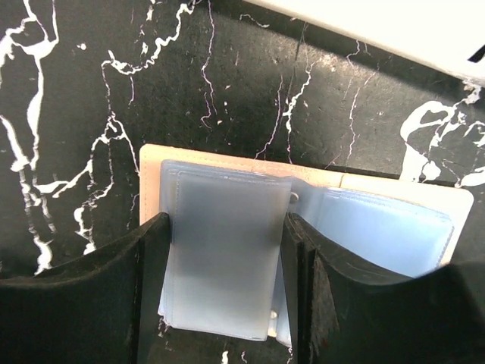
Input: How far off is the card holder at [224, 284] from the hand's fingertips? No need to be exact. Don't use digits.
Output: Thirty-five millimetres.
